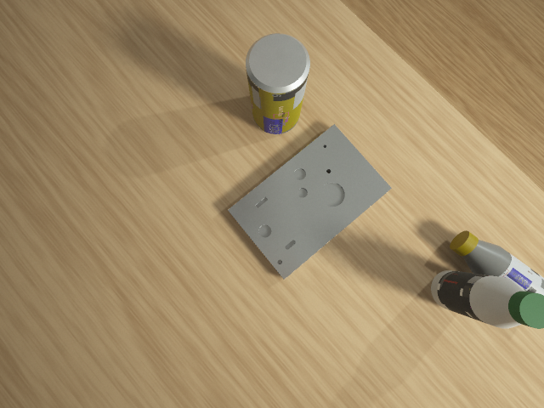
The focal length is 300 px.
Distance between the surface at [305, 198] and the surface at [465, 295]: 20.5 centimeters
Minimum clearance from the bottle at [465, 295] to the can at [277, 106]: 27.1 centimeters
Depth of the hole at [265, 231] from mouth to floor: 0.4 centimeters
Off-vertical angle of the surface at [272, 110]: 0°
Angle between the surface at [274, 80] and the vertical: 90°
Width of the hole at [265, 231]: 1.6 centimeters
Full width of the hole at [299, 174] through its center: 1.6 centimeters
